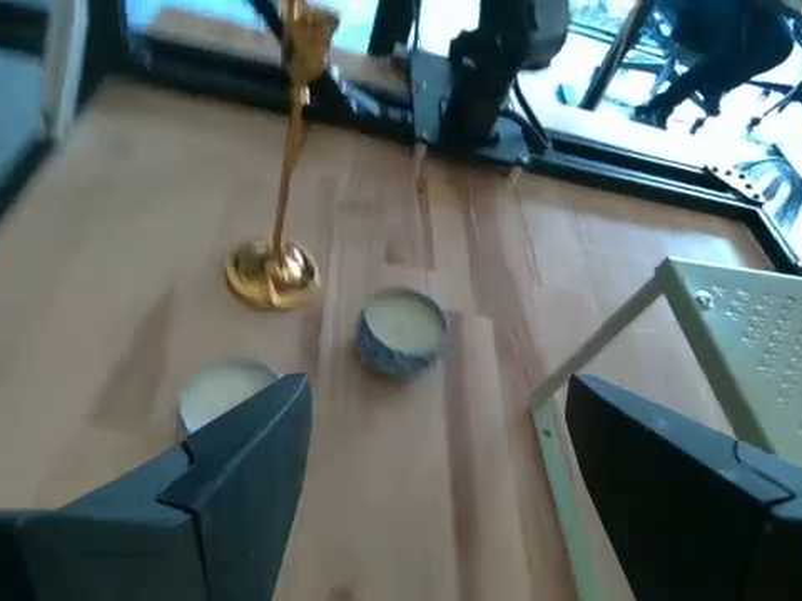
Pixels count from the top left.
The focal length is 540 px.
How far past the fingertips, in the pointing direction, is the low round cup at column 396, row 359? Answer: Approximately 21.6 centimeters.
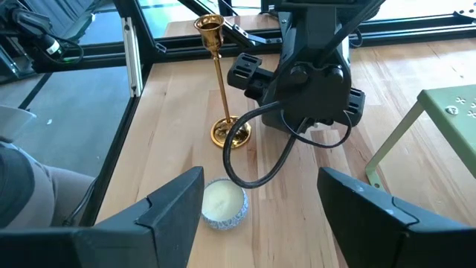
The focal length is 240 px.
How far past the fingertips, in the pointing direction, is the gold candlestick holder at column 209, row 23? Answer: Approximately 18.6 centimeters.
